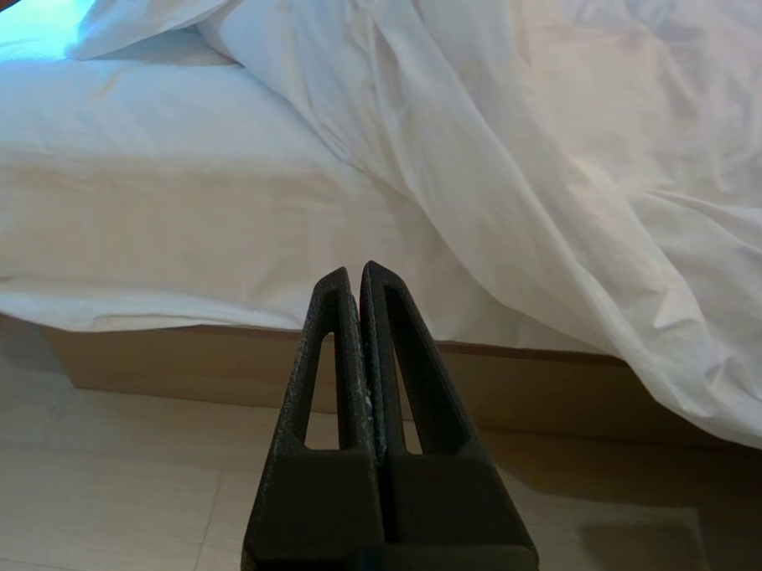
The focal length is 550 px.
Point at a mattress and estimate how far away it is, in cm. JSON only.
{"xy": [116, 195], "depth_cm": 66.9}
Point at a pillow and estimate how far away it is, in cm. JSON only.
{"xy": [108, 26], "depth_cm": 72.2}
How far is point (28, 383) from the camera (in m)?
1.071
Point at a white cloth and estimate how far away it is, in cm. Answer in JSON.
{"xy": [603, 135], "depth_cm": 54.8}
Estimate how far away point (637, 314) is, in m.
0.453
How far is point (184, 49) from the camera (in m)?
0.755
